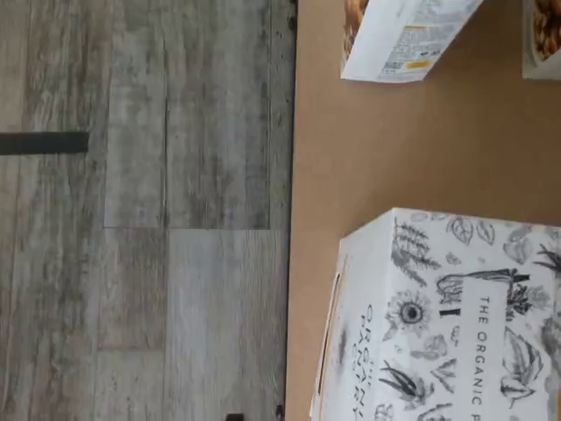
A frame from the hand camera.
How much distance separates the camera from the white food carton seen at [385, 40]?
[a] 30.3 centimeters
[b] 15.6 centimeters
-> [a]
